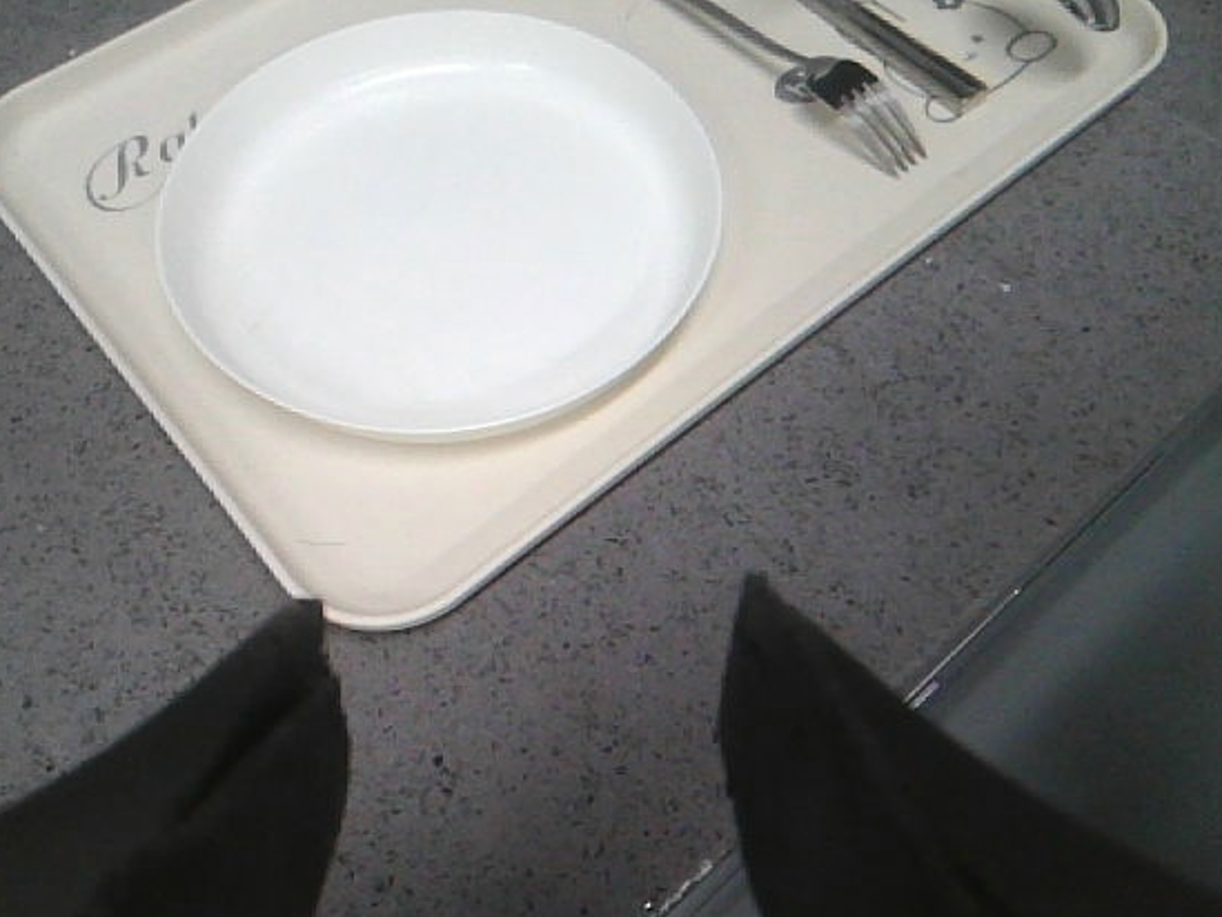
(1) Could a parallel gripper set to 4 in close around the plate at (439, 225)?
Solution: No
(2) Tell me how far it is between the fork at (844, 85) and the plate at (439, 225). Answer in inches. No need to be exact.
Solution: I get 6 in.
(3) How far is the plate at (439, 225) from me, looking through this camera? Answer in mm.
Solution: 373 mm from the camera.
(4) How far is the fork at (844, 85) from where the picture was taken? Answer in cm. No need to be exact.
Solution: I'd estimate 39 cm.
